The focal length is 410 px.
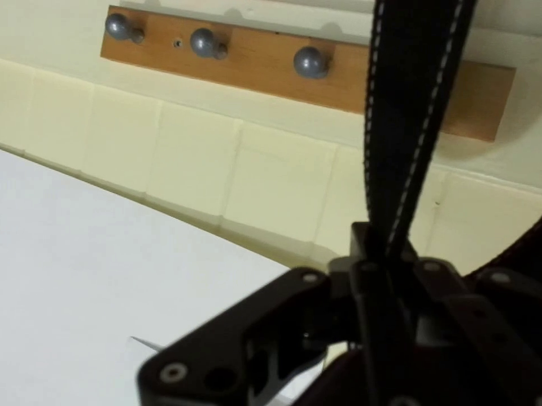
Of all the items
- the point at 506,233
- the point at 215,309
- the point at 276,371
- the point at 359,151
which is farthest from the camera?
the point at 215,309

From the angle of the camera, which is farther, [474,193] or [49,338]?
[49,338]

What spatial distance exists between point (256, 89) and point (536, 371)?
10.55 inches

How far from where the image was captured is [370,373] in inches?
2.99

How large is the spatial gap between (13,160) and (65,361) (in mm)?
220

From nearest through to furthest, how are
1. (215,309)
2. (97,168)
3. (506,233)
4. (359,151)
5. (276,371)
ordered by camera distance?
(276,371), (506,233), (359,151), (215,309), (97,168)

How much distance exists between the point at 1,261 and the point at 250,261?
1.039 feet

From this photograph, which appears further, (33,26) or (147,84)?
(33,26)

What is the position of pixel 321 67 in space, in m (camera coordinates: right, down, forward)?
(0.032, -0.085, 0.258)

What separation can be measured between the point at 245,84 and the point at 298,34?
2.14 inches

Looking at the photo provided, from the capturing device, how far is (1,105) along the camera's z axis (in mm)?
473

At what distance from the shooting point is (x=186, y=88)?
1.179 ft

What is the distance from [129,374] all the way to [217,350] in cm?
36.4

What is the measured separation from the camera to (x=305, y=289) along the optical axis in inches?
4.42

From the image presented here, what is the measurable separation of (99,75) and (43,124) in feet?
0.315

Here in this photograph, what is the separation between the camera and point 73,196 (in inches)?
16.78

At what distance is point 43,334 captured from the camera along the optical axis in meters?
0.454

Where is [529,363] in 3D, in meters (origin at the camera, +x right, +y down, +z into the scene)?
(0.049, 0.031, 0.075)

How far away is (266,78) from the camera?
303 mm

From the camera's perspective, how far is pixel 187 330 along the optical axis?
37.2 centimetres

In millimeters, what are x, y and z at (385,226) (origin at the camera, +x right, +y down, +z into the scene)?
(41, 9, 144)

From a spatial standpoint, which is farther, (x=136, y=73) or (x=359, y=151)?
(x=136, y=73)

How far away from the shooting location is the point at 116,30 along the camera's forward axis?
325 millimetres
